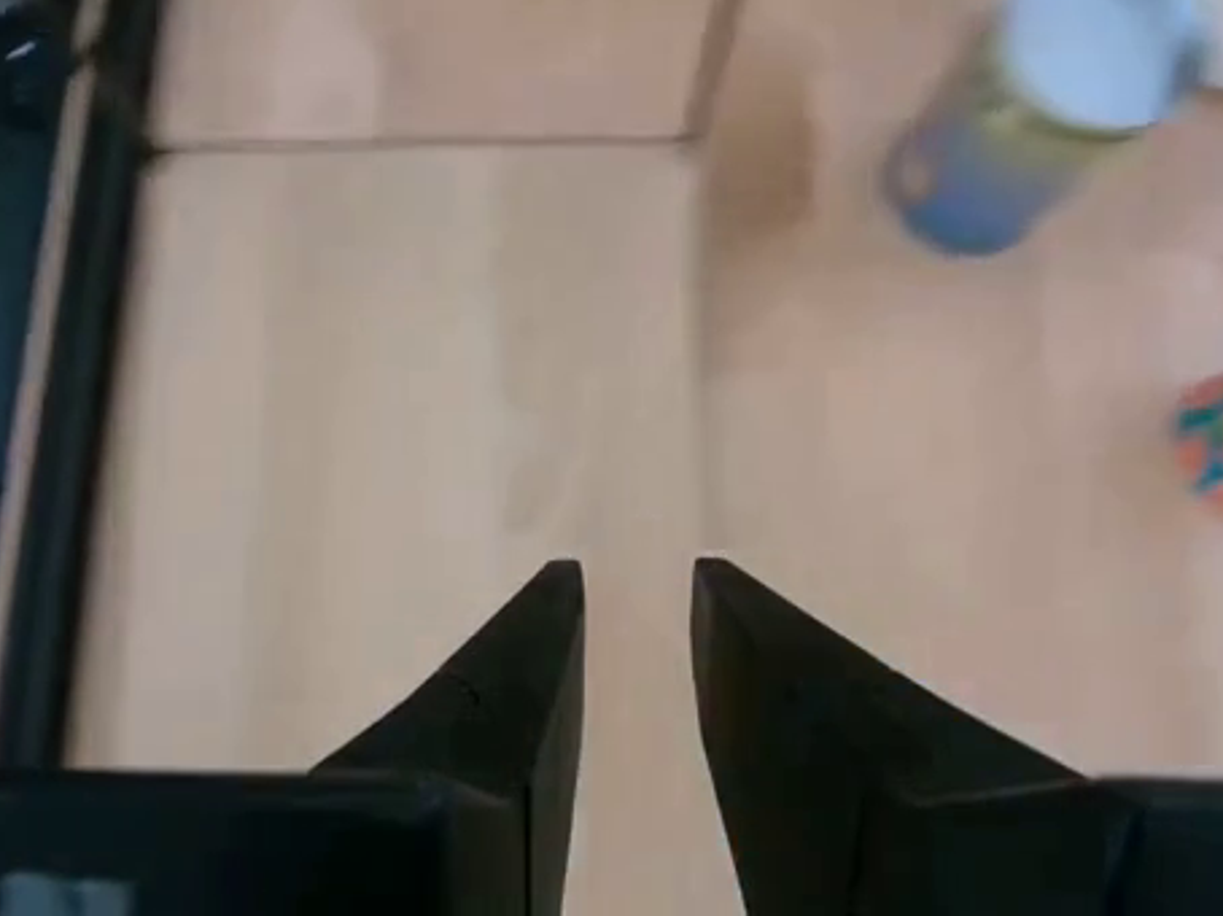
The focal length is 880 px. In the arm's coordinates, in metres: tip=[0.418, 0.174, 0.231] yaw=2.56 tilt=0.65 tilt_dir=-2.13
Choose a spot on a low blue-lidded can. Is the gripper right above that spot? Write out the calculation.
Low blue-lidded can: at (1078, 68)
Spot straight below the gripper: (595, 672)
Gap right in the image: about 0.158 m
Gap up in the image: about 0.183 m
Image right, in the arm's axes = (cos(yaw), sin(yaw)) = (cos(2.56), sin(2.56)) = (-0.836, 0.549)
Image up, in the arm's axes = (-sin(yaw), cos(yaw)) = (-0.549, -0.836)
Move = gap right * image right + gap up * image up = 0.158 * (-0.836, 0.549) + 0.183 * (-0.549, -0.836) = (-0.233, -0.066) m
New position = tip + move = (0.418, 0.174) + (-0.233, -0.066) = (0.185, 0.108) m
Length of the move = sqrt((-0.233)^2 + (-0.066)^2) = 0.242 m
Lined up (within 0.02 m)? 0.242 >= 0.02, so no
